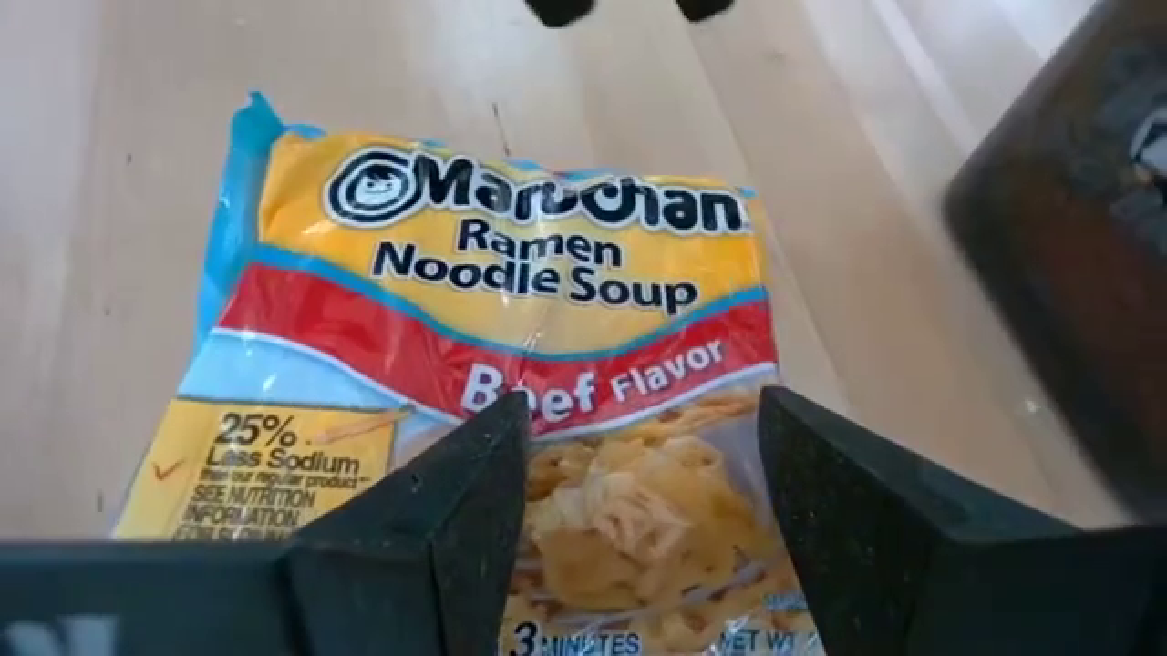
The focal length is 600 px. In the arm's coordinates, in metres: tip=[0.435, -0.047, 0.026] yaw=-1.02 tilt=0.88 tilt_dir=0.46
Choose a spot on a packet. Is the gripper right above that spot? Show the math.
Packet: at (513, 367)
Going straight down, the gripper lands at: (641, 428)
Error right in the image: about -0.024 m
Error up in the image: about 0.011 m
Image right, in the arm's axes = (cos(yaw), sin(yaw)) = (cos(-1.02), sin(-1.02)) = (0.523, -0.852)
Image up, in the arm's axes = (-sin(yaw), cos(yaw)) = (0.852, 0.523)
Move = error right * image right + error up * image up = -0.024 * (0.523, -0.852) + 0.011 * (0.852, 0.523) = (-0.003, 0.026) m
Goal = tip + move = (0.435, -0.047) + (-0.003, 0.026) = (0.432, -0.021) m
Length of the move = sqrt((-0.003)^2 + 0.026^2) = 0.026 m
Lined up (within 0.02 m)? 0.026 >= 0.02, so no
